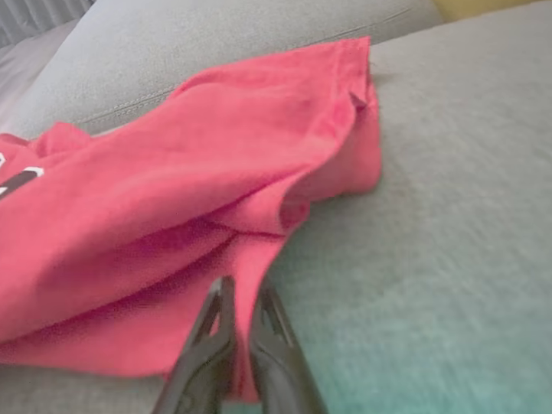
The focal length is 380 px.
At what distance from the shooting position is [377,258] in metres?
0.119

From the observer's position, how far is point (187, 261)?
10.9cm

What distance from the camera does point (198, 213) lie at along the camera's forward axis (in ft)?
0.350

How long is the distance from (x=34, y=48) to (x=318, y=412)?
3.321 metres

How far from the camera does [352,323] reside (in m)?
0.103

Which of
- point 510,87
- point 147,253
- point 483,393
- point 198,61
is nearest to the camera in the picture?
point 483,393

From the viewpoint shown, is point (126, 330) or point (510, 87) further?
point (510, 87)

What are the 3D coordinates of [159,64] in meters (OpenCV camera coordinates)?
(-0.133, -0.161, 0.441)

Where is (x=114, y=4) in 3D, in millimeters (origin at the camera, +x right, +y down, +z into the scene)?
(-309, -384, 740)

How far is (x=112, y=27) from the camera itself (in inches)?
22.23

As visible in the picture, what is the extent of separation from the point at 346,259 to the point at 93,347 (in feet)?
0.266

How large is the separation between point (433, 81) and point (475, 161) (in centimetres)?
7.2

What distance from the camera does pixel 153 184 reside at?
0.104 m

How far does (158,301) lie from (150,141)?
52 millimetres

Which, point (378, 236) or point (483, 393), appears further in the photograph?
point (378, 236)

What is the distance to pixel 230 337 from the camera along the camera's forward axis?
7.9 cm

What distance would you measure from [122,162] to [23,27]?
151.20 inches

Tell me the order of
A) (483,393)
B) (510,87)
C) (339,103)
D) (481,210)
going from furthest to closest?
1. (510,87)
2. (339,103)
3. (481,210)
4. (483,393)

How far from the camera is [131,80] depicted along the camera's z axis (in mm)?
438

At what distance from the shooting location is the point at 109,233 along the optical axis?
9.6 centimetres

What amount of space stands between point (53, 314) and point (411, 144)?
0.143 m

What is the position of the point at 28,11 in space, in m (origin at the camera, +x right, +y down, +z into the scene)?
(-1.969, -1.569, 2.997)
